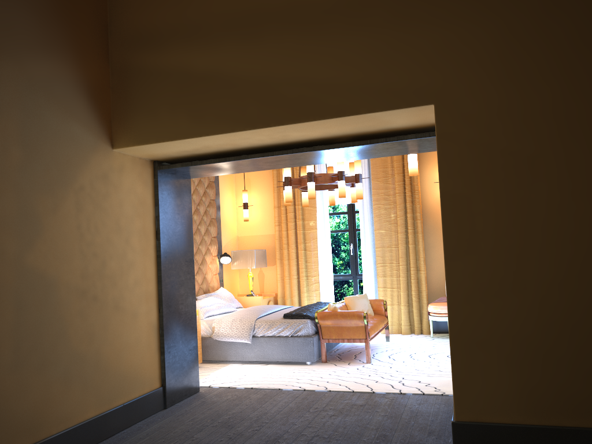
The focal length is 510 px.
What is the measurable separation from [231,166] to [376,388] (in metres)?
2.44

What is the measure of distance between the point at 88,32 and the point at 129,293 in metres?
2.05

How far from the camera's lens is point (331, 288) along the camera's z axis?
8.32 metres

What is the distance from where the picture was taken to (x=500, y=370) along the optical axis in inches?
123

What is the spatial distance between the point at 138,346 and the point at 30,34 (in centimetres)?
244

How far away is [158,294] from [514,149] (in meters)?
3.11

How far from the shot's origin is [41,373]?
10.7ft

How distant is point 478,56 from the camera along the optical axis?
3.22 meters

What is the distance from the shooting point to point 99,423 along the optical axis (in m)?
3.72

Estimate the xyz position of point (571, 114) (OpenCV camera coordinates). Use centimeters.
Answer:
(163, -70, 304)

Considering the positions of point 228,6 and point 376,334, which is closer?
point 228,6

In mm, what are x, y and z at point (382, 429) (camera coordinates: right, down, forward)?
(620, 1414, 3677)

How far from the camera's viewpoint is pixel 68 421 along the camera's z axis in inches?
136

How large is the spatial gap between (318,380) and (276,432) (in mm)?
1490

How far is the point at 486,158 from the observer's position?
3.18 m

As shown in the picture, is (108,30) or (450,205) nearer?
(450,205)

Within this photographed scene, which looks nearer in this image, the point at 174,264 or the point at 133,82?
the point at 133,82

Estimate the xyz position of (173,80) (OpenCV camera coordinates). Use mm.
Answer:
(-937, -1170, 3927)

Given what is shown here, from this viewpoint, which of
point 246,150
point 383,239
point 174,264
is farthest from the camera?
point 383,239

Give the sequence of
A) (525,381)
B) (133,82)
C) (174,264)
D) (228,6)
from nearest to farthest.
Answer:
(525,381) → (228,6) → (133,82) → (174,264)

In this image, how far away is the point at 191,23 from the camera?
3.89 meters

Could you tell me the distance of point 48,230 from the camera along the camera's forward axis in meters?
3.41

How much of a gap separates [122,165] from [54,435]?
6.77 ft
